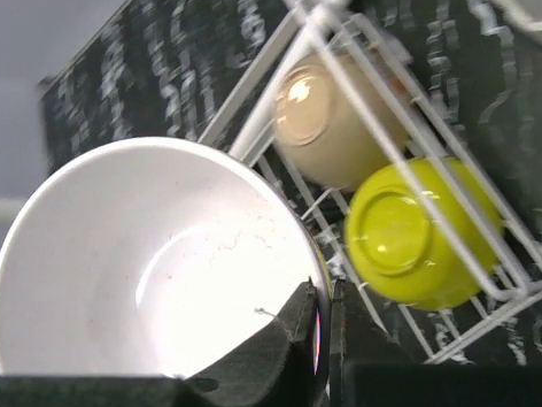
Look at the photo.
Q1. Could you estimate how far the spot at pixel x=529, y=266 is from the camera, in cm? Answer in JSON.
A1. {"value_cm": 33.0}

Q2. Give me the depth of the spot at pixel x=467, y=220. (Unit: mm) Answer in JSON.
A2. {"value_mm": 296}

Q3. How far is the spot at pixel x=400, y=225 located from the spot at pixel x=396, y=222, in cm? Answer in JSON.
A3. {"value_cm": 0.4}

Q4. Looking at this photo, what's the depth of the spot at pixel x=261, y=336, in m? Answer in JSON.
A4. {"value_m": 0.098}

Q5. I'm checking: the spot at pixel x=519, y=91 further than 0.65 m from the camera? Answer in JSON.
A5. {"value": false}

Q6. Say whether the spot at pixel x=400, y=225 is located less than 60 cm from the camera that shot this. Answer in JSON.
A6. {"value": true}

